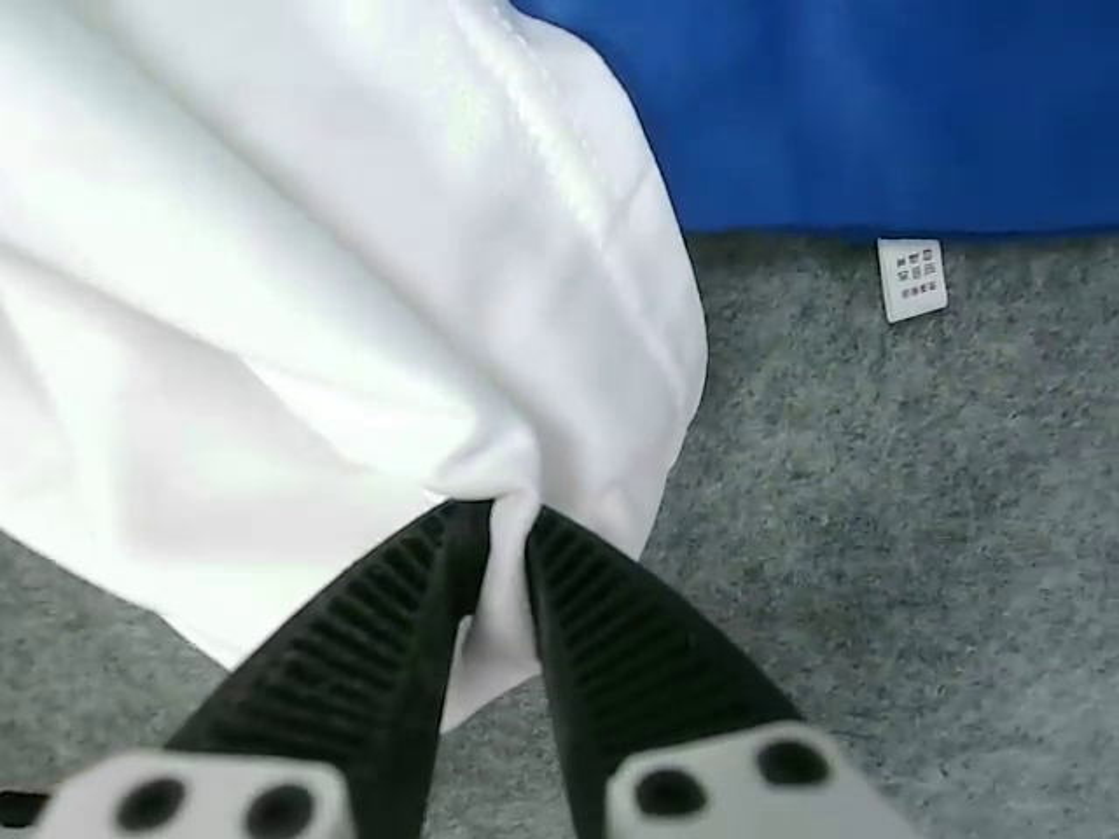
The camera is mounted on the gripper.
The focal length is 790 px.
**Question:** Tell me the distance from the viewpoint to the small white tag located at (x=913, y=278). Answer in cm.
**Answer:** 17.6 cm

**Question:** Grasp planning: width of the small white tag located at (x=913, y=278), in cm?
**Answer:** 1.3 cm

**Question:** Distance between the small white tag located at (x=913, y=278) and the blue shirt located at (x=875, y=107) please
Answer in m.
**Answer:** 0.041 m

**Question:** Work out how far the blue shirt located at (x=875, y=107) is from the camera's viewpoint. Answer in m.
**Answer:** 0.152 m

